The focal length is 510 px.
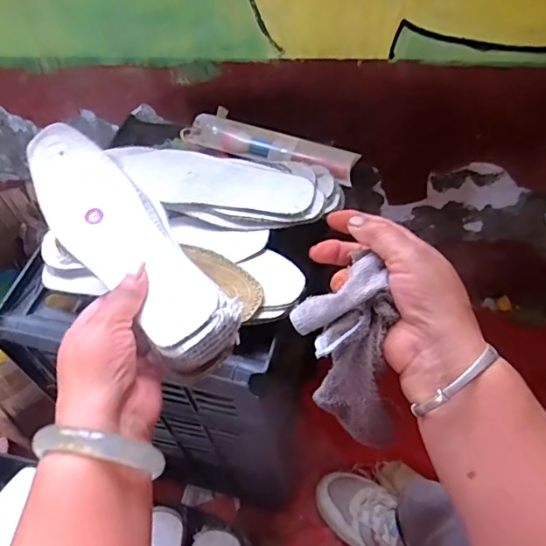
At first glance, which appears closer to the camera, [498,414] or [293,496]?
[498,414]

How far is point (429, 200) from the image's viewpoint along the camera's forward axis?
853 mm

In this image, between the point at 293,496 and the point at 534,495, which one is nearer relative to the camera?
the point at 534,495

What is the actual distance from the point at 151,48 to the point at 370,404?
1.892 ft

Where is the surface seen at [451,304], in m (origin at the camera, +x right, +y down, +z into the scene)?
(0.111, 0.020, 0.316)

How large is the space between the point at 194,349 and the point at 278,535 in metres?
0.587

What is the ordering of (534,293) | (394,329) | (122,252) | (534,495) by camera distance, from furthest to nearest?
(534,293)
(122,252)
(394,329)
(534,495)

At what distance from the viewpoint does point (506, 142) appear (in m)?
0.732

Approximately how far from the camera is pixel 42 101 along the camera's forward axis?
0.785m

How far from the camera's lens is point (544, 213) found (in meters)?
0.832

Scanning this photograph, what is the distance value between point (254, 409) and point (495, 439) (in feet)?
1.851

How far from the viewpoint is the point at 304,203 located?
1.641 ft

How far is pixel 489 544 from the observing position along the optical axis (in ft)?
0.967

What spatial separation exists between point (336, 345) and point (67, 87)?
645 mm

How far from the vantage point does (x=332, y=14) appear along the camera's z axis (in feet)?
2.065

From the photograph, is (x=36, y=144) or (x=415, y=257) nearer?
(x=415, y=257)

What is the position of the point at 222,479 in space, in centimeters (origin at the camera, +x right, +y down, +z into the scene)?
(-8.1, 33.3, 82.0)

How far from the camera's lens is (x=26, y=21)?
685 mm

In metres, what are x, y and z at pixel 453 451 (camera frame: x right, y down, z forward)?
(0.110, 0.108, 0.308)

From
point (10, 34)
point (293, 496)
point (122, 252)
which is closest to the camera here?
point (122, 252)

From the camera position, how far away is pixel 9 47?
2.353 ft

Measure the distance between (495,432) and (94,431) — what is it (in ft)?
0.759

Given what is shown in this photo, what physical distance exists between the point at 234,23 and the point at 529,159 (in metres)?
0.468
